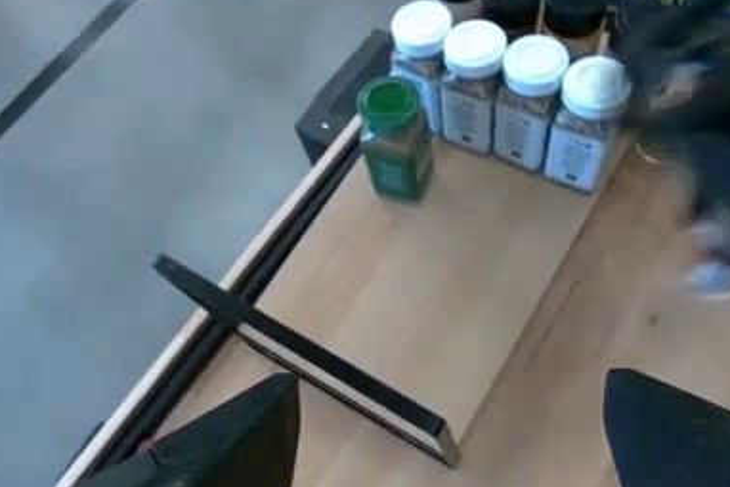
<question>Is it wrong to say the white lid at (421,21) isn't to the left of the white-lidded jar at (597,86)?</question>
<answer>yes</answer>
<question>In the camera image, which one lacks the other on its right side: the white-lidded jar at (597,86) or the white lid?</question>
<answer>the white-lidded jar</answer>
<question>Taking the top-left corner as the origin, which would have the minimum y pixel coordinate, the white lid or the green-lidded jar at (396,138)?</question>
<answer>the white lid</answer>
